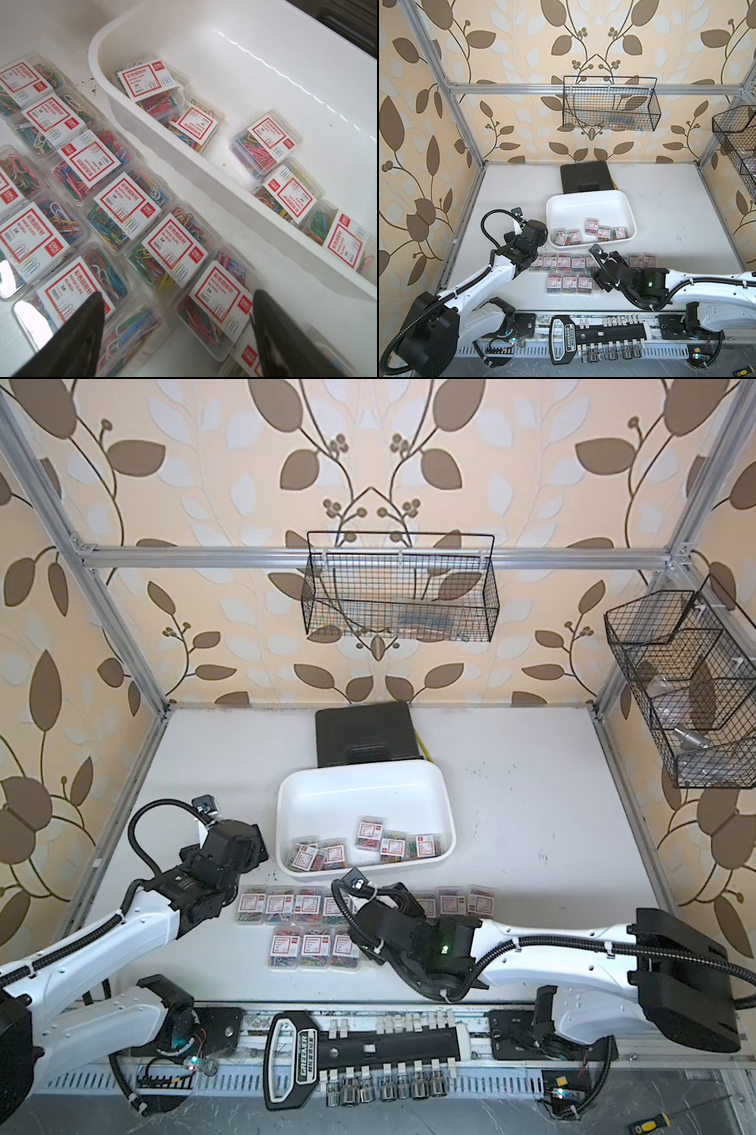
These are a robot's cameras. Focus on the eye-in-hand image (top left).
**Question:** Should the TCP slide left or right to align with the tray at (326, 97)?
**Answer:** right

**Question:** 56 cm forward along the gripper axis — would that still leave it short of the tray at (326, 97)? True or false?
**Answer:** false

